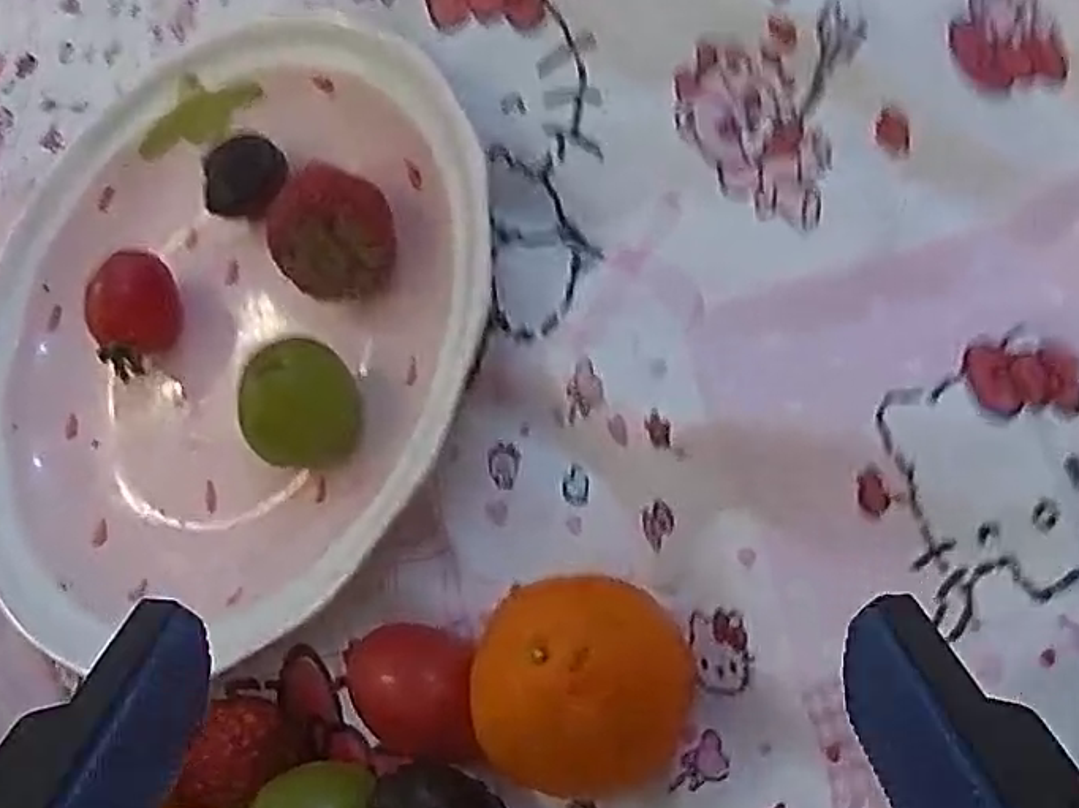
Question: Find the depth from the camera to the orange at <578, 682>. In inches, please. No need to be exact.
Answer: 6in

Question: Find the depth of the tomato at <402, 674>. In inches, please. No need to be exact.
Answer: 8in

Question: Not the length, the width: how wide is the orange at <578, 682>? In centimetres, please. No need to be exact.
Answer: 4cm

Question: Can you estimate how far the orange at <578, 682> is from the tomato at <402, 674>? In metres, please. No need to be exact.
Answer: 0.05m

